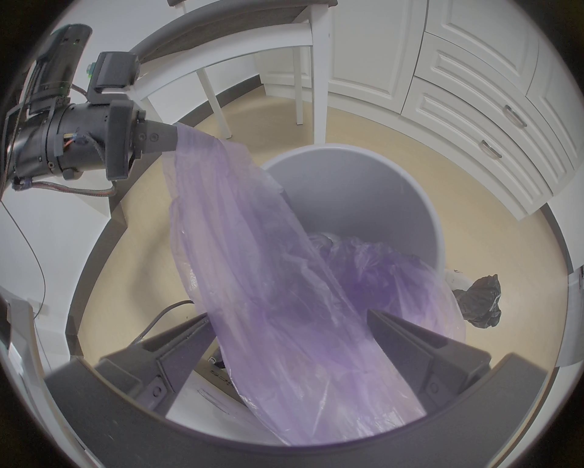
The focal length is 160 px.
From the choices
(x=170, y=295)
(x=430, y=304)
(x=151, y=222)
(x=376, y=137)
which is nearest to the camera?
(x=430, y=304)

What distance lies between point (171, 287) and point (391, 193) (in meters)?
0.559

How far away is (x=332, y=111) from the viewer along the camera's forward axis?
63.9cm

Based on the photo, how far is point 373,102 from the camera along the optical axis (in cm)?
51.5

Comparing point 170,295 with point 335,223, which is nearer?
point 335,223

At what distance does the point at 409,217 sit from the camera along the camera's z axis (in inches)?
6.48

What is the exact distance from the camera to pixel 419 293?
0.358ft

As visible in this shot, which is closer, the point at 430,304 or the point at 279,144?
the point at 430,304

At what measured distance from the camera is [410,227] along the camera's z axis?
0.541 ft

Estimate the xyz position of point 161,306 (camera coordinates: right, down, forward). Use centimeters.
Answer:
(-38.6, 21.0, 35.6)

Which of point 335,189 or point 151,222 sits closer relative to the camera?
point 335,189

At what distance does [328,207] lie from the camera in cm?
27.2

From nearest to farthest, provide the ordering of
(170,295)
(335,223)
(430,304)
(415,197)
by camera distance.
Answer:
(430,304)
(415,197)
(335,223)
(170,295)

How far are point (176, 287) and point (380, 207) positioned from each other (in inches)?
20.51

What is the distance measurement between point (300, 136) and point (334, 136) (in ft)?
0.432

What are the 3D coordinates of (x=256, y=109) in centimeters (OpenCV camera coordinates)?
(-19.4, -68.7, 71.7)

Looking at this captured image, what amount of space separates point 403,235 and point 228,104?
1.186 m

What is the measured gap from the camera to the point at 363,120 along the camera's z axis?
23.50 inches

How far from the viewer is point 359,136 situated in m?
0.547

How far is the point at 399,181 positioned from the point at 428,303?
138 mm

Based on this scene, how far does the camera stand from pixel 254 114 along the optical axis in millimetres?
690

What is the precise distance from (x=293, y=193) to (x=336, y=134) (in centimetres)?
49.5

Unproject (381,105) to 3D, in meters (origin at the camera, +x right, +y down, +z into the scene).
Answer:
(0.384, -0.550, 0.502)
